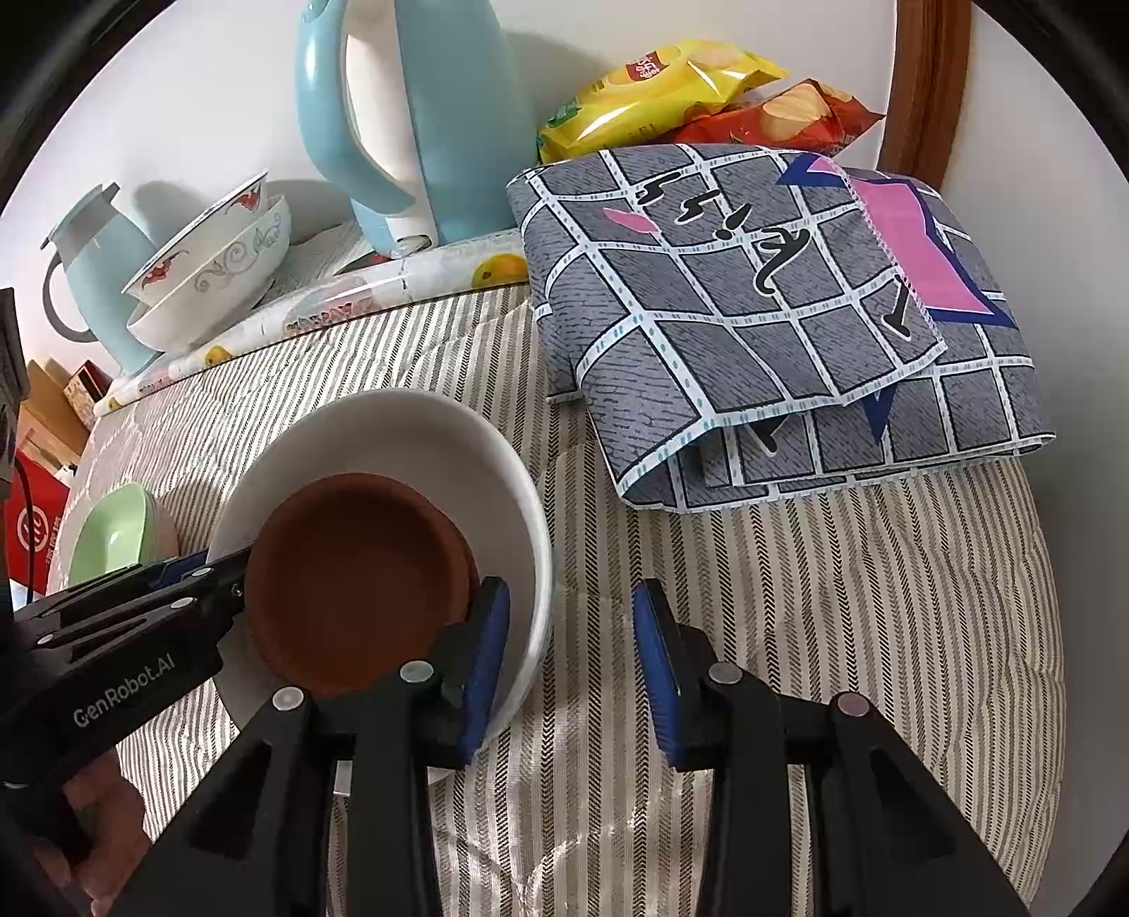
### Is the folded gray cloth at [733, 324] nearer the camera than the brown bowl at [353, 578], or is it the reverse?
the brown bowl

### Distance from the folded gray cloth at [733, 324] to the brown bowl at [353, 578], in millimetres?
157 mm

